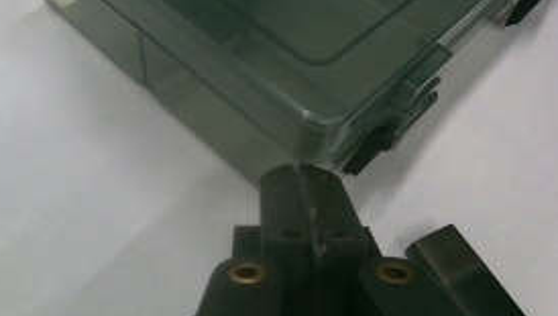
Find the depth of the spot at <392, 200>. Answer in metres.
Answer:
Looks like 0.141 m.
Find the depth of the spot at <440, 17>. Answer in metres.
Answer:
Looks like 0.123 m.
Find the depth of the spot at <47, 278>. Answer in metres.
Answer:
Looks like 0.109 m.
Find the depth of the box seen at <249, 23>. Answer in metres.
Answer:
Looks like 0.110 m.
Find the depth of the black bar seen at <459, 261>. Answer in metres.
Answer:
Looks like 0.124 m.
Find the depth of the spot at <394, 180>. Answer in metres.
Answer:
Looks like 0.146 m.
